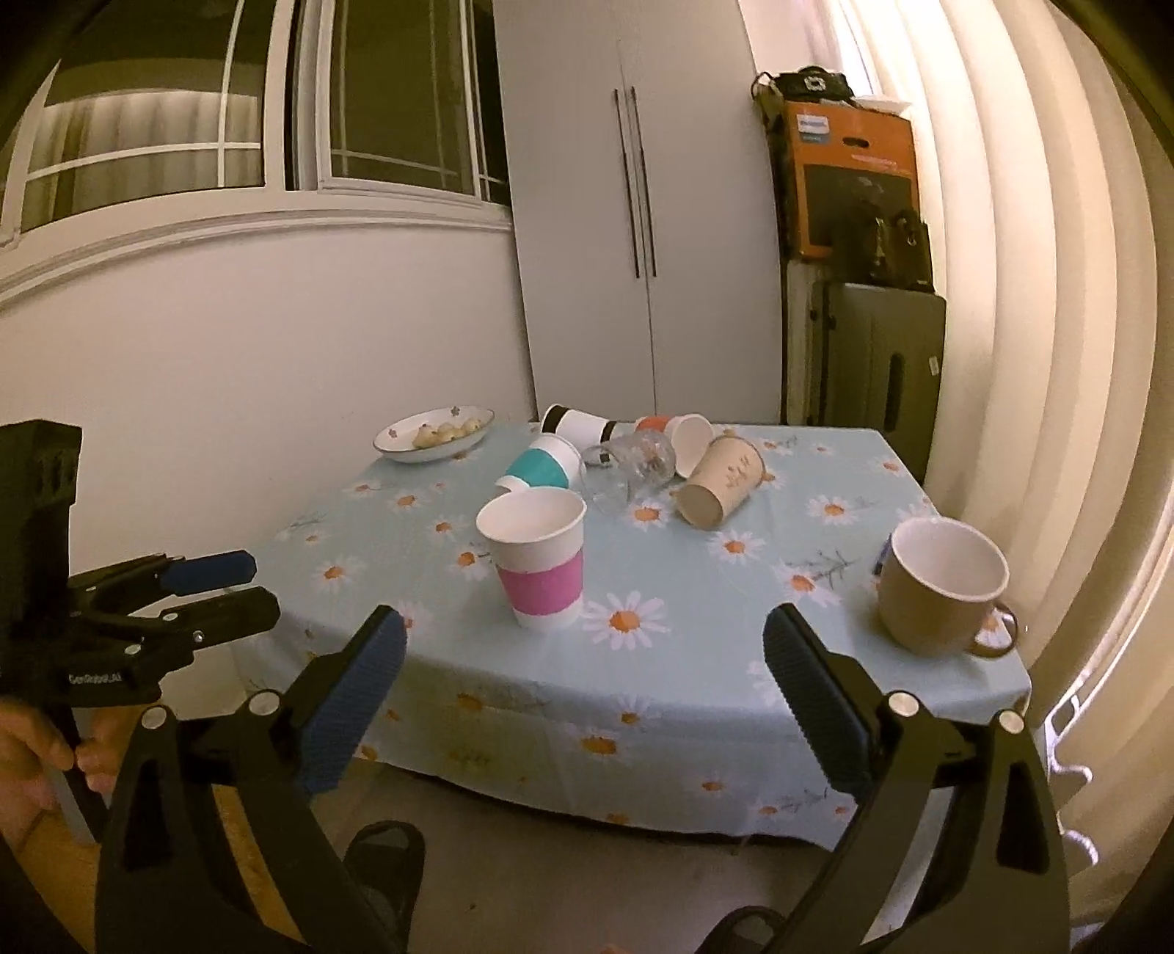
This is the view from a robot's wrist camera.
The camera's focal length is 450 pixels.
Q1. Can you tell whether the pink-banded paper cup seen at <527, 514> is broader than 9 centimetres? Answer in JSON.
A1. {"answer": false}

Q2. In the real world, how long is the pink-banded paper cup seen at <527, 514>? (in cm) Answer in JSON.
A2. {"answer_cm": 10.5}

